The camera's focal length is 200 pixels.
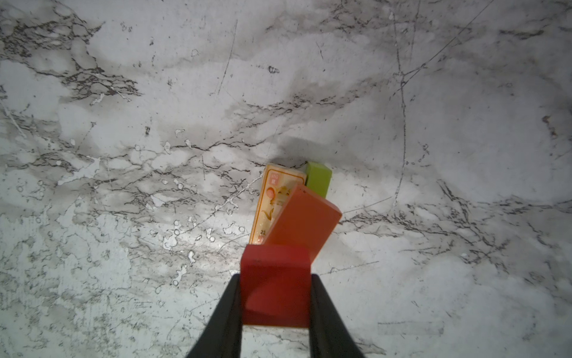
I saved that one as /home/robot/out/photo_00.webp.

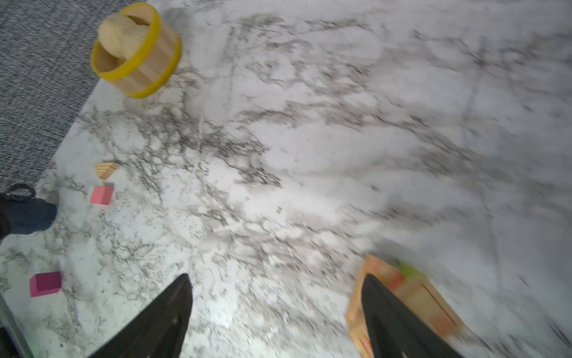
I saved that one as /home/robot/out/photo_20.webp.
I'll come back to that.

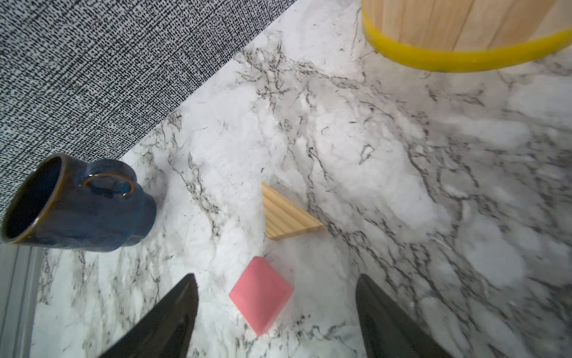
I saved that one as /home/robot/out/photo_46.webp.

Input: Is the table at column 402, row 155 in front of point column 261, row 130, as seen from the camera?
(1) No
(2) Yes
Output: 2
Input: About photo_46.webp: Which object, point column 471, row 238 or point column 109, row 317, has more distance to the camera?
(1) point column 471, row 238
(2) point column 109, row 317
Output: 2
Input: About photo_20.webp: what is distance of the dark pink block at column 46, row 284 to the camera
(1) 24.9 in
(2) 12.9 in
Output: 2
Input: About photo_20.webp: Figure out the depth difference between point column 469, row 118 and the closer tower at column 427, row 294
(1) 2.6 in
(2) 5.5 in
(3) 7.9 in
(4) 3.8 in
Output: 4
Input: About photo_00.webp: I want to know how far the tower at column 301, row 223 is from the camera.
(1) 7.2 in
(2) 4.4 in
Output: 2
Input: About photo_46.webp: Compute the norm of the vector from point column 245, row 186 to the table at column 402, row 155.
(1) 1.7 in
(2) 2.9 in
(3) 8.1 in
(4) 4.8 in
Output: 4
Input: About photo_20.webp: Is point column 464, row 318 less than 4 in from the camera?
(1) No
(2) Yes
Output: 1
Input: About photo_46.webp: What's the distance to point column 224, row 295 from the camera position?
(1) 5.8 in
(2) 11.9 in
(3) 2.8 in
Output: 1
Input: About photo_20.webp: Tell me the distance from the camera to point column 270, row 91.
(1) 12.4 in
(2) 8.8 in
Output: 1
